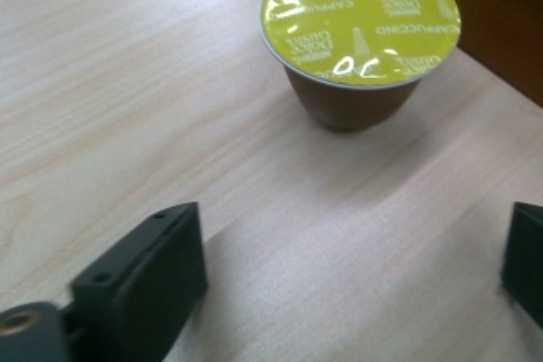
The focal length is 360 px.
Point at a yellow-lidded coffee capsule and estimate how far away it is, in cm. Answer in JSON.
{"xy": [367, 45], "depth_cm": 9.1}
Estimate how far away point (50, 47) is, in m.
0.143
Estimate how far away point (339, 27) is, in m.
0.093
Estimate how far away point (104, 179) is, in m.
0.119
